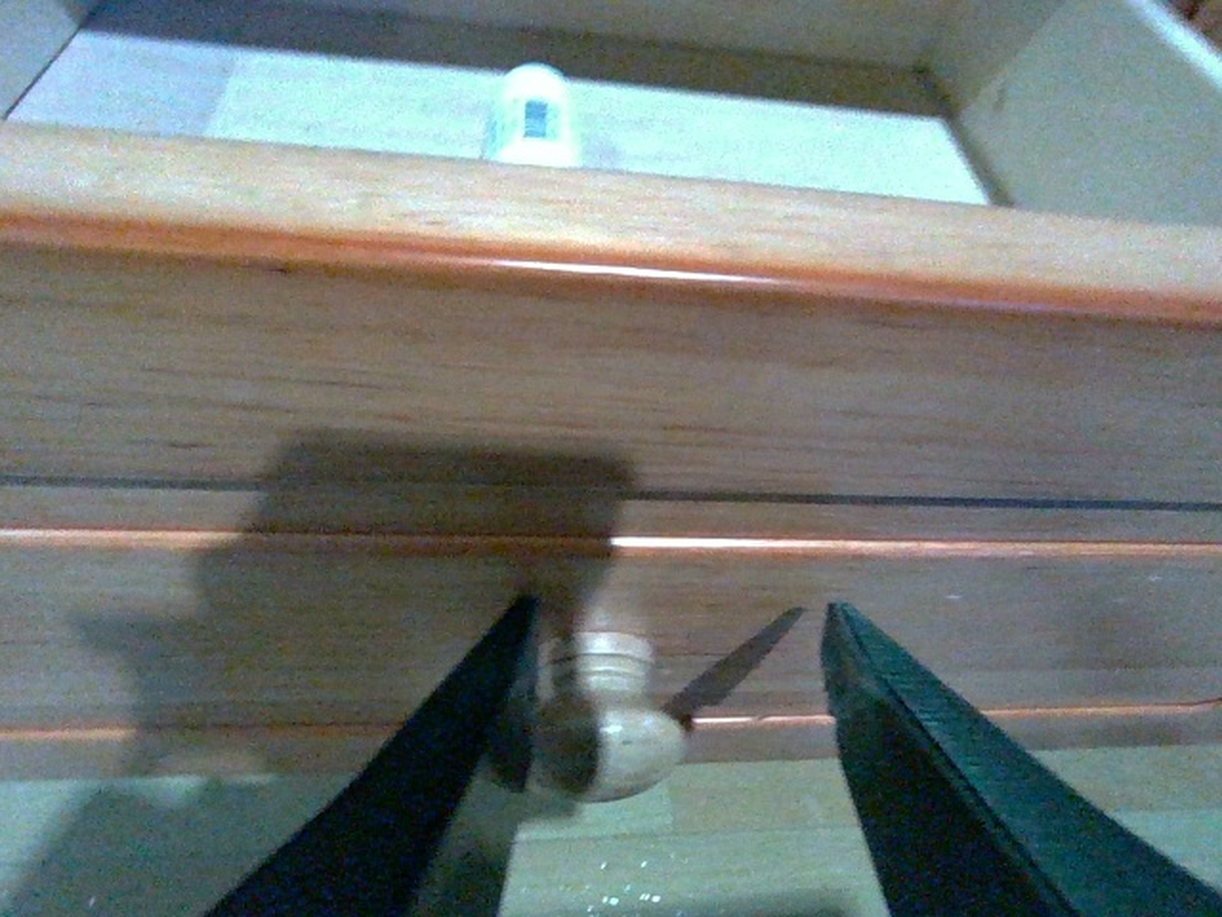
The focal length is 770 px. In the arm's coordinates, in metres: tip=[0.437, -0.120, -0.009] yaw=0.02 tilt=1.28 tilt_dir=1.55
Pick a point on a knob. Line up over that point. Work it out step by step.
Knob: at (602, 711)
Spot straight below the gripper: (676, 629)
Offset right in the image ≈ -0.008 m
Offset up in the image ≈ -0.007 m
Image right, in the arm's axes = (cos(yaw), sin(yaw)) = (cos(0.02), sin(0.02)) = (1.000, 0.020)
Image up, in the arm's axes = (-sin(yaw), cos(yaw)) = (-0.020, 1.000)
Move = offset right × image right + offset up × image up = -0.008 × (1.000, 0.020) + (-0.007) × (-0.020, 1.000) = (-0.008, -0.007) m
Goal = tip + move = (0.437, -0.120) + (-0.008, -0.007) = (0.429, -0.127) m
Length of the move = √((-0.008)² + (-0.007)²) = 0.011 m
Lined up before moving (within 0.02 m)? 0.011 < 0.02, so yes
